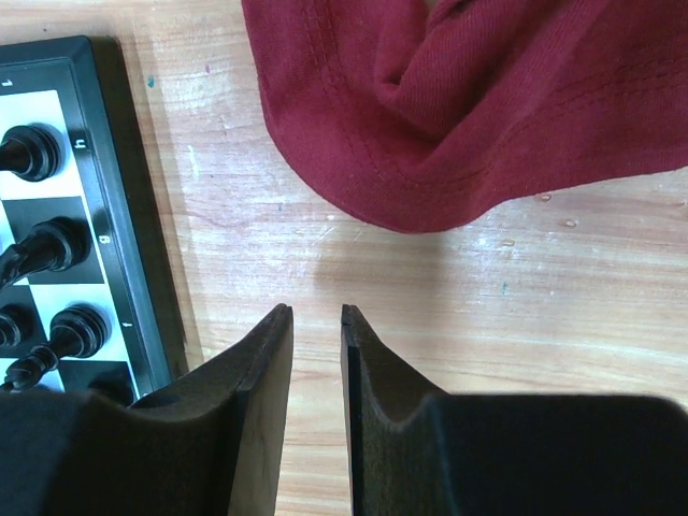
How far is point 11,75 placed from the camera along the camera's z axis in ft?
0.451

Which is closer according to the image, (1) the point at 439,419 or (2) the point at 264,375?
(1) the point at 439,419

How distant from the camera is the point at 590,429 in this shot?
3.2cm

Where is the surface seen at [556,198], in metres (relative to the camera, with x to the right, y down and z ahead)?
(0.065, -0.018, 0.143)

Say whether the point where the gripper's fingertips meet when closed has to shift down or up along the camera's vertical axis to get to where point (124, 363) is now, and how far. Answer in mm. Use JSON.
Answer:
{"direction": "down", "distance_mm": 21}

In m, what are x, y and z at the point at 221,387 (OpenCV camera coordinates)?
(-0.021, 0.023, 0.081)

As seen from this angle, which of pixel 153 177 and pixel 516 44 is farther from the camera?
pixel 153 177

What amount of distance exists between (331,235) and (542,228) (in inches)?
2.68

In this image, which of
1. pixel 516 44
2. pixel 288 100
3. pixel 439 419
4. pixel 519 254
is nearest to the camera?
pixel 439 419

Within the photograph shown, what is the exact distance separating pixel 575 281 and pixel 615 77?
6.3cm

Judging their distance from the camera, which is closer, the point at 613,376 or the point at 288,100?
the point at 288,100

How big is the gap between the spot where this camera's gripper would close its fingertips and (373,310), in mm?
26

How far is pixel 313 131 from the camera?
0.120 meters

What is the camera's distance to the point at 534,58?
0.087 m

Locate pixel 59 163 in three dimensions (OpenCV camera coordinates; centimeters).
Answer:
(-9.1, -3.0, 14.5)

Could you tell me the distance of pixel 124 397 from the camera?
0.579 ft

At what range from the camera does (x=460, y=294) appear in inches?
6.27

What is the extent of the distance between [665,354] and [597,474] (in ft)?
0.515

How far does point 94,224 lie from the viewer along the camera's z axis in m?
0.151

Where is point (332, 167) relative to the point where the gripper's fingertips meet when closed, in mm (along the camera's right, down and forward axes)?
(6, -42, -33)

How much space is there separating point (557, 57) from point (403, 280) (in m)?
0.089

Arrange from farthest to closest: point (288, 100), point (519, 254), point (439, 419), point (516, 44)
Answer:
point (519, 254) > point (288, 100) > point (516, 44) > point (439, 419)

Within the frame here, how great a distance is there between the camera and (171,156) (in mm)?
157

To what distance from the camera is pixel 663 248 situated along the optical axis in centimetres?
14.4

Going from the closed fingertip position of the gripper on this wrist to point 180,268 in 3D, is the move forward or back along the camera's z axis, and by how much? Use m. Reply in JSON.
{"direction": "forward", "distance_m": 0.023}

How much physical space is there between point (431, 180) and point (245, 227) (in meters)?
0.082
